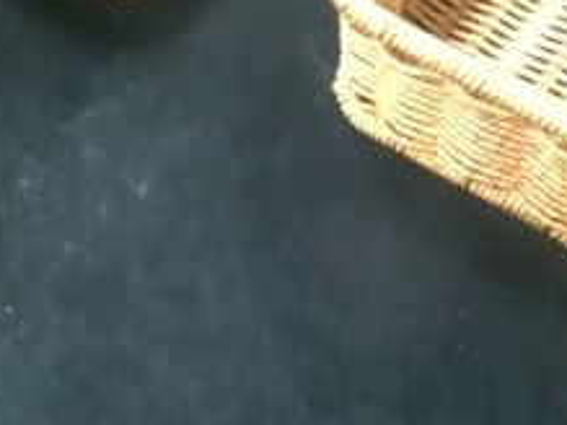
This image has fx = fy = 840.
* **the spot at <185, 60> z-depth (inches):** 14
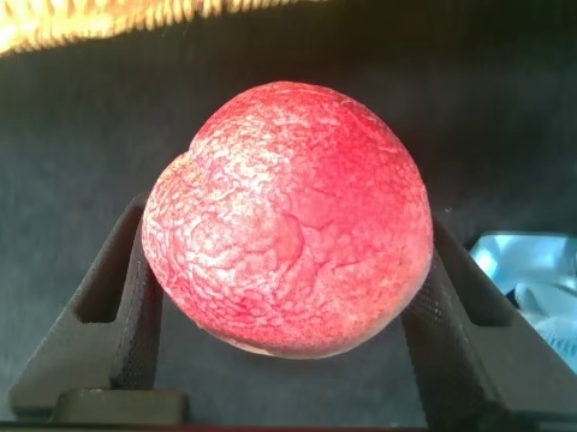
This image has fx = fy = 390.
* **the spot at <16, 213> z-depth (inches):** 5
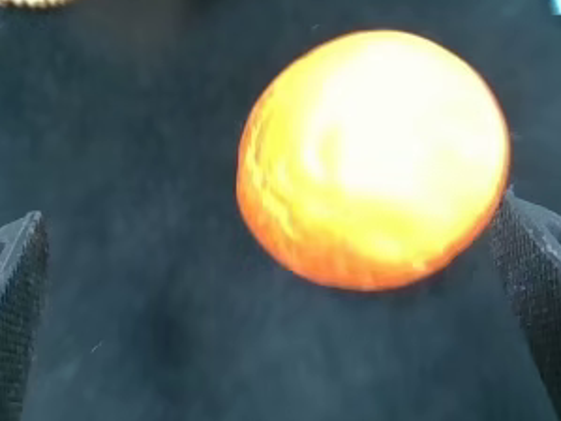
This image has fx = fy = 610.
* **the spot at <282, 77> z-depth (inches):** 7
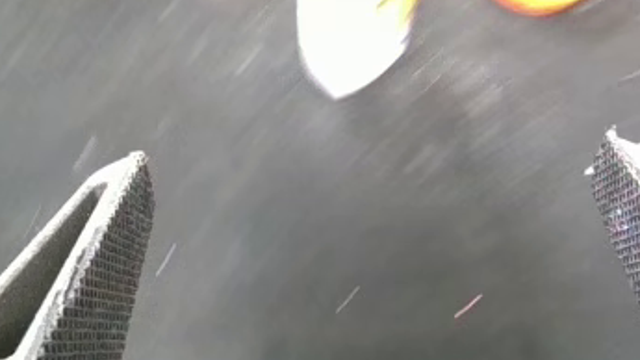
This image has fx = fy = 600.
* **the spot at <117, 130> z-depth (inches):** 12
